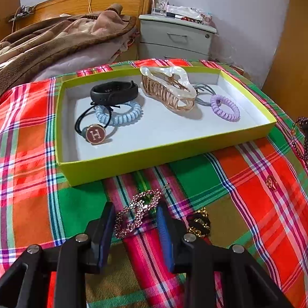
Say which is more distant from the camera: the pink rhinestone clip at (137, 212) or the grey nightstand at (174, 37). Answer in a sentence.
Looking at the pink rhinestone clip at (137, 212) and the grey nightstand at (174, 37), the one further back is the grey nightstand.
I wonder if the spot at (236, 95) is further away from the camera than the yellow-green tray at (164, 151).
yes
Between the spot at (176, 144) and the spot at (45, 217), what's the distance? Answer in a sentence.
The real-world distance between the spot at (176, 144) and the spot at (45, 217) is approximately 12.6 centimeters.
Say the depth of the spot at (271, 174). Answer in a sentence.
The spot at (271, 174) has a depth from the camera of 17.1 centimeters.
I want to know how far the spot at (45, 217) is from the camera. Answer in a sentence.
The spot at (45, 217) sits 10.7 centimeters from the camera.
